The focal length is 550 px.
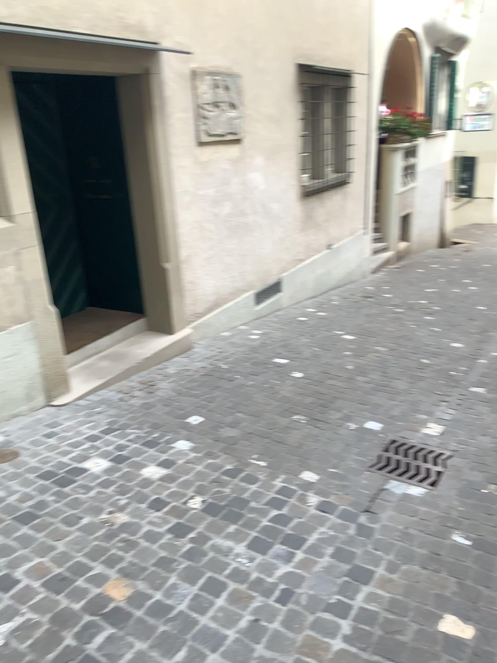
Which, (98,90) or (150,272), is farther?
(150,272)

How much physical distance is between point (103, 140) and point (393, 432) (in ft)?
10.5

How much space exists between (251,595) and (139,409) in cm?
186

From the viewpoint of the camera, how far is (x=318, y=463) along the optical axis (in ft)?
10.2

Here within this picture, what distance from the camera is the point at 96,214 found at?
479 centimetres

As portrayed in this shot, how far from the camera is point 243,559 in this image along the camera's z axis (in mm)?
2279

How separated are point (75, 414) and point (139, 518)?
1.29 metres

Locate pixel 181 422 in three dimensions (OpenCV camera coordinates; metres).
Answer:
(-0.43, 0.63, 3.56)

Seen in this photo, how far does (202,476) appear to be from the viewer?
292 centimetres

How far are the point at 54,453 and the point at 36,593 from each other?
1.14 meters

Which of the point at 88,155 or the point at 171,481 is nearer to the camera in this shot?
the point at 171,481

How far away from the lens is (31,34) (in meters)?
3.38

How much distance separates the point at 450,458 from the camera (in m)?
3.21

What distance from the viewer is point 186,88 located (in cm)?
489

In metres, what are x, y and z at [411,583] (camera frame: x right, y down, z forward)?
(0.65, 1.02, 2.17)

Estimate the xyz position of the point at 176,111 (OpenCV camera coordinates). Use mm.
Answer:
(-617, -1838, 4754)

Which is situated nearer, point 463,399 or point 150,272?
point 463,399

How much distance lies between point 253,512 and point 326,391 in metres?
1.71

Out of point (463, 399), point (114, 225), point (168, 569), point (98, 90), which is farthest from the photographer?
point (114, 225)

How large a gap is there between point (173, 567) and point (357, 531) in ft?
2.79

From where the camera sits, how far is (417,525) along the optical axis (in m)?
2.55

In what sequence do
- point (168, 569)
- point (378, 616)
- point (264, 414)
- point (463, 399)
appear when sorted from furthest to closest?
point (463, 399) → point (264, 414) → point (168, 569) → point (378, 616)

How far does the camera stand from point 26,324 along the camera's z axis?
3.58 metres
